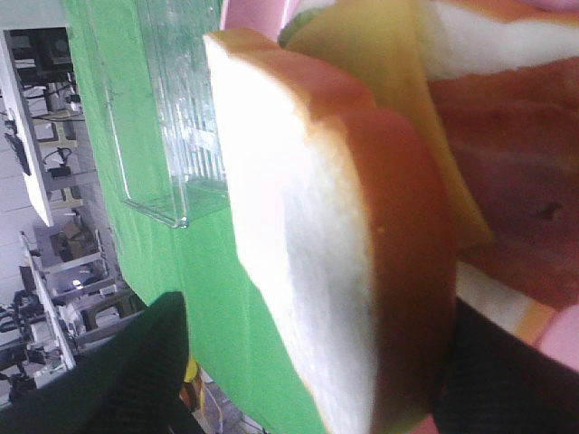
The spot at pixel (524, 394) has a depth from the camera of 6.9 cm.
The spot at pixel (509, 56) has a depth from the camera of 11.6 cm.
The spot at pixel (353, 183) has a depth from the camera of 8.7 cm.
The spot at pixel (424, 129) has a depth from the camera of 12.7 cm.
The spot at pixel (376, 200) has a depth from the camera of 8.5 cm.
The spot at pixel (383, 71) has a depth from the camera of 13.5 cm.
